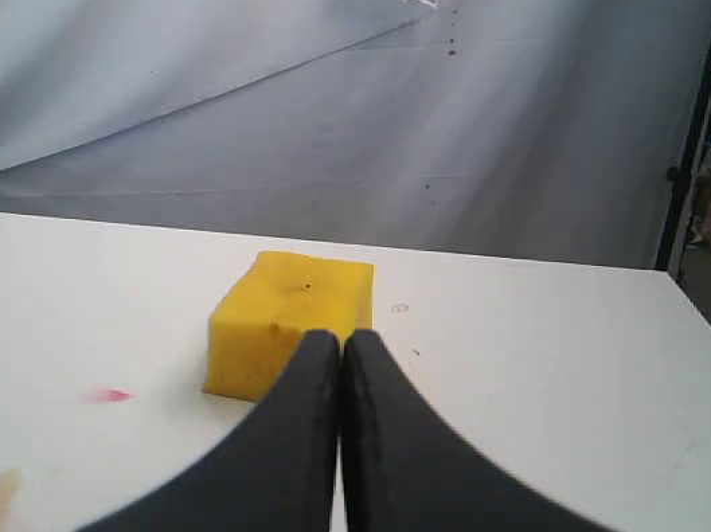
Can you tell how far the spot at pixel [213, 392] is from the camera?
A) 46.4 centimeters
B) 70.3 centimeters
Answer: A
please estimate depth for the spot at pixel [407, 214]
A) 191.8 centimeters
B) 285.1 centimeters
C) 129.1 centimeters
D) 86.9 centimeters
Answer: C
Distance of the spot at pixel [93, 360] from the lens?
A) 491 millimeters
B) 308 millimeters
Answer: A
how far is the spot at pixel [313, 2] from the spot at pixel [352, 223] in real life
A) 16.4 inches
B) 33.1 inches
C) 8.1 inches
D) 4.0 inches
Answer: A
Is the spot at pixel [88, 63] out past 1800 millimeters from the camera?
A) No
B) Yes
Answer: A
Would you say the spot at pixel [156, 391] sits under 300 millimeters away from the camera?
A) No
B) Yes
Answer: A
